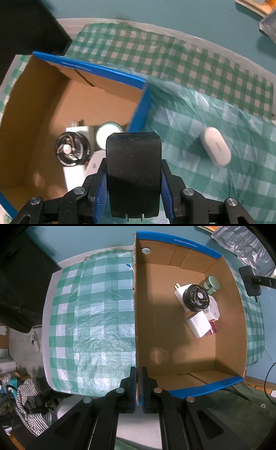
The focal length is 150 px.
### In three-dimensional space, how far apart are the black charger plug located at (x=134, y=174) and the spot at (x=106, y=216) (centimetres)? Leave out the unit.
21.9

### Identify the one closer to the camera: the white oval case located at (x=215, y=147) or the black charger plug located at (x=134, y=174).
black charger plug

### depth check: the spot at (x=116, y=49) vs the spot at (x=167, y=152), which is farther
spot at (x=116, y=49)

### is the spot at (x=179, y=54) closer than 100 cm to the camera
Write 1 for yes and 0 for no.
1

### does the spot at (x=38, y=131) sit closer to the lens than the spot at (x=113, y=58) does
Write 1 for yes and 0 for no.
1

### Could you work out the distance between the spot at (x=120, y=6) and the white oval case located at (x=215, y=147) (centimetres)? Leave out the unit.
72.3

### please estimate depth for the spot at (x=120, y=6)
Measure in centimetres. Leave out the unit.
60.0

